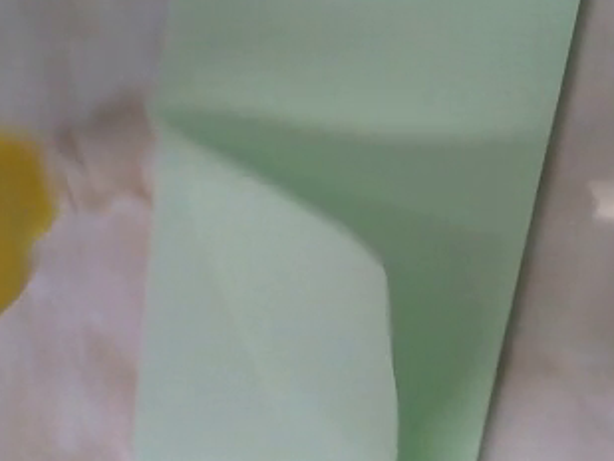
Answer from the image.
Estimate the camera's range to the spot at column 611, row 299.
Roughly 11.5 centimetres.
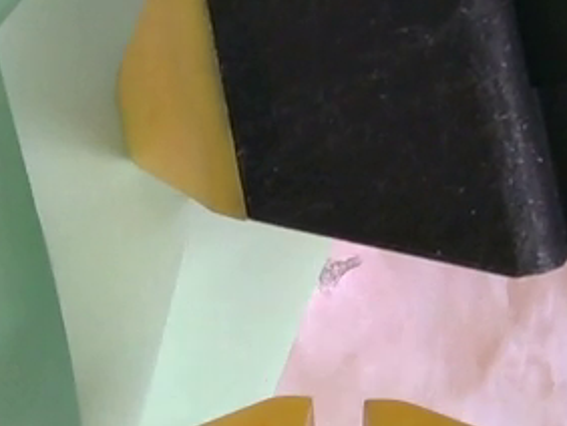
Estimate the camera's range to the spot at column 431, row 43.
Roughly 8.3 centimetres.
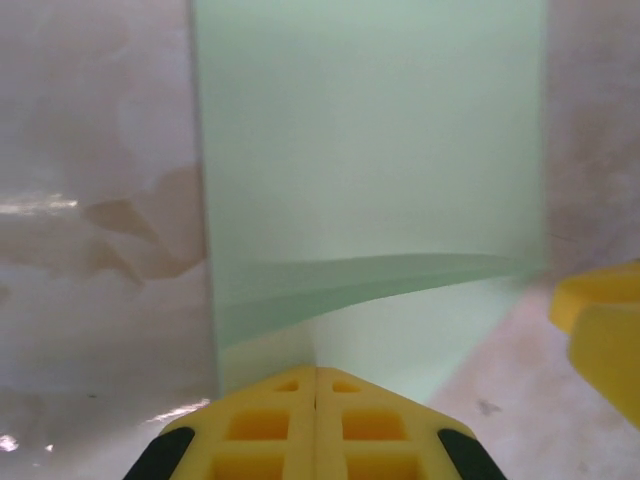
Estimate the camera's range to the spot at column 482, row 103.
Roughly 12.6 centimetres.
